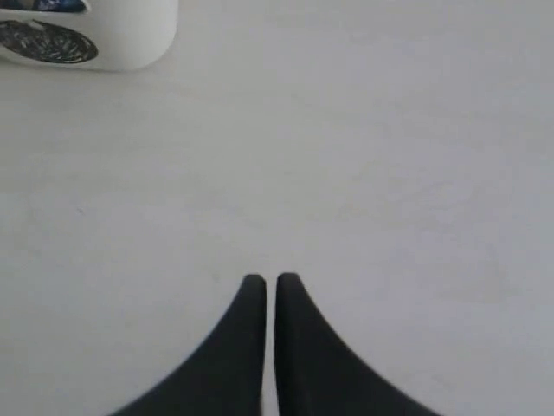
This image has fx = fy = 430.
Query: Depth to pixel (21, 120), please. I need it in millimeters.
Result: 345 mm
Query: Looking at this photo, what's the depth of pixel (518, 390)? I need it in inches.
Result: 13.5 in
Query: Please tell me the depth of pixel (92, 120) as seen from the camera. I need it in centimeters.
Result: 35.1 cm
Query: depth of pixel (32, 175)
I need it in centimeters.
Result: 33.8 cm
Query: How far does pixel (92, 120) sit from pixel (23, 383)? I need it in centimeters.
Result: 20.2 cm
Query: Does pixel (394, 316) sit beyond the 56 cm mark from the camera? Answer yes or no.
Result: No
